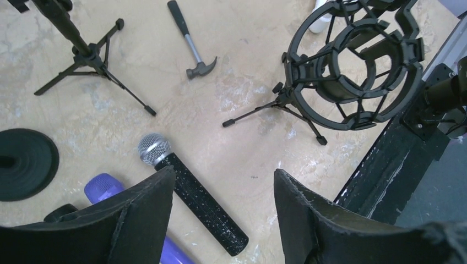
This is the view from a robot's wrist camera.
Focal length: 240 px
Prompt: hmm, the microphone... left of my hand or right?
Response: Left

